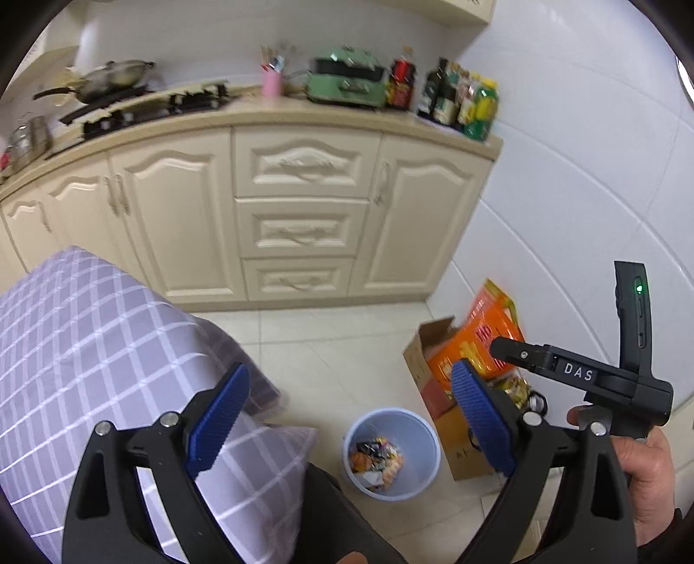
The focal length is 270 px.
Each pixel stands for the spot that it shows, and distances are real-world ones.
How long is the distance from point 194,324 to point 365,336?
92.4 cm

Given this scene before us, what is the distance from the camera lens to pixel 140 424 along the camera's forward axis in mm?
130

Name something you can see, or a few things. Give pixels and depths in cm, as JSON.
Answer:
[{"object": "countertop", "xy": [304, 109], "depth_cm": 58.1}]

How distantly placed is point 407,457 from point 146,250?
109.8cm

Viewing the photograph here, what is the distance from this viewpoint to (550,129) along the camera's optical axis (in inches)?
19.03

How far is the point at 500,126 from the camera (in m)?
0.67

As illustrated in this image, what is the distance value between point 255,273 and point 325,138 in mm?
525

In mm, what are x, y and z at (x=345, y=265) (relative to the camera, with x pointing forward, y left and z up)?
(976, 13, 92)

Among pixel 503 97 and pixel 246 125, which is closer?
pixel 246 125

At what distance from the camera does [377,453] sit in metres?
0.72

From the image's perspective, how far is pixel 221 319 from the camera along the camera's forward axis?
3.349 feet

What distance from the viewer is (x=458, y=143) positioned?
68.6cm

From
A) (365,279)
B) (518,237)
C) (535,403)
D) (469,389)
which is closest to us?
(469,389)

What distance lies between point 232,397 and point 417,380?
3.126ft

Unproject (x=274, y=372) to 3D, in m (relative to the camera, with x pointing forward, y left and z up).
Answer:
(0.915, 0.272, -0.296)

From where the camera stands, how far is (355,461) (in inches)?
27.09

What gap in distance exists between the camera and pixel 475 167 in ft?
2.48

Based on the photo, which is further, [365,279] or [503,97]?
[365,279]
